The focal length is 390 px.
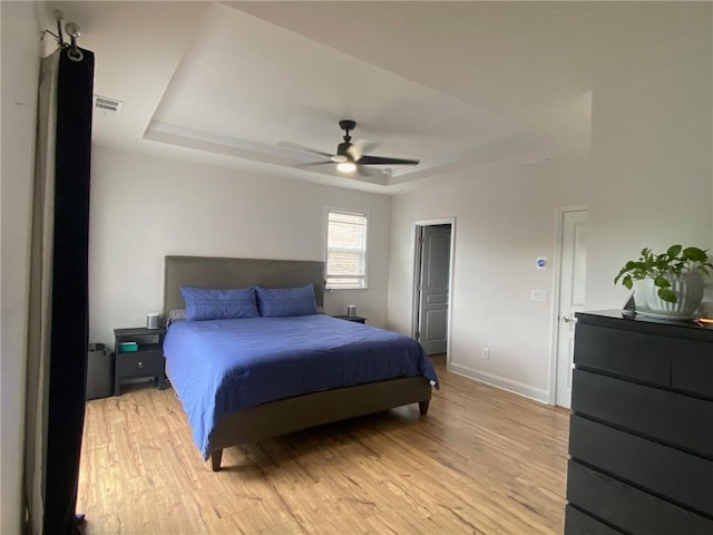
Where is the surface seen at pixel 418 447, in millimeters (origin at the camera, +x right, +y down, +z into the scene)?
(474, 1380, 2973)

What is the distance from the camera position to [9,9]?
3.56ft

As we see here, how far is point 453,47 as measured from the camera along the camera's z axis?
1.94 metres

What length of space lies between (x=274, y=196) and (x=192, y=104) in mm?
1955

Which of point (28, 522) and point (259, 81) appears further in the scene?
point (259, 81)

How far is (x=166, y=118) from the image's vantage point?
3562 mm

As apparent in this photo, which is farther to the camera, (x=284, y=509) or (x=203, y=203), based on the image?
(x=203, y=203)

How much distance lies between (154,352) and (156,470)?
1713 millimetres

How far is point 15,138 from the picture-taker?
1.20 meters

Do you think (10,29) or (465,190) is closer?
(10,29)

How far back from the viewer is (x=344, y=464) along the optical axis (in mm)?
2699

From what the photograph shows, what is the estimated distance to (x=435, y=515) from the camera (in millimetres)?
2182

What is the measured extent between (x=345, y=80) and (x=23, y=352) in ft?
7.64

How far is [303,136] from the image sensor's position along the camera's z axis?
12.8 feet

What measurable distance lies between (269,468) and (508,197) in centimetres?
372

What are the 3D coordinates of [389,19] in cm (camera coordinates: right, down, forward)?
(15, -111, 173)

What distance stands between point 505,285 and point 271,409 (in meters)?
3.07

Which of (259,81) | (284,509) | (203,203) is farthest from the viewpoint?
(203,203)

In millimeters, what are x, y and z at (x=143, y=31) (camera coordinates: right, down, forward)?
(-1070, -1182, 1944)

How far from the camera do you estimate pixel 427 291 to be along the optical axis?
590cm

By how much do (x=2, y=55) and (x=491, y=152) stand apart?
383 cm

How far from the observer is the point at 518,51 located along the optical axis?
1.97m

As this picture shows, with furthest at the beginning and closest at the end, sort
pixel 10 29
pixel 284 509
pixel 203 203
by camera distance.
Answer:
pixel 203 203 > pixel 284 509 > pixel 10 29
